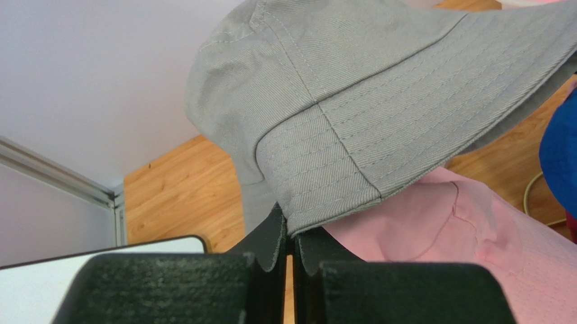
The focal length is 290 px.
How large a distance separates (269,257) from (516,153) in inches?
19.60

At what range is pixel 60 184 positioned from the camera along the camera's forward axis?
583 mm

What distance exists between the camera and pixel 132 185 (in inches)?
25.48

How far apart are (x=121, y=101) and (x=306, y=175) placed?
0.545 meters

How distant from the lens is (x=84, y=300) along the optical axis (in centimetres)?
3.1

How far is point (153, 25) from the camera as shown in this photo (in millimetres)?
455

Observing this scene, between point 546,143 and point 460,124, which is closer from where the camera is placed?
point 460,124

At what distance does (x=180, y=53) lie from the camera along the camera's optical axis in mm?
504

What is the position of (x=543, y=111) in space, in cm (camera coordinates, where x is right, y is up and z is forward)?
(39.2, 8.3, 45.2)

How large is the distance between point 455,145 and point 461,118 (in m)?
0.012

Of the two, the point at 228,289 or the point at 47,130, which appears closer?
the point at 228,289

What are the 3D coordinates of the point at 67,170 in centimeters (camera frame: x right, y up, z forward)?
(-46.2, -1.1, 59.4)

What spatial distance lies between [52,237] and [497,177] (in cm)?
75.1

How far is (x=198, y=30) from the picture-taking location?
1.597 ft

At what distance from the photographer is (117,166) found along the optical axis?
641mm

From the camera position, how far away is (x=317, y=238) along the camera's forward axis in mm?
90

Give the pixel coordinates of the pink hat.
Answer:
(446, 233)

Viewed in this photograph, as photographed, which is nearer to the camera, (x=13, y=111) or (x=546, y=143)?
(x=546, y=143)
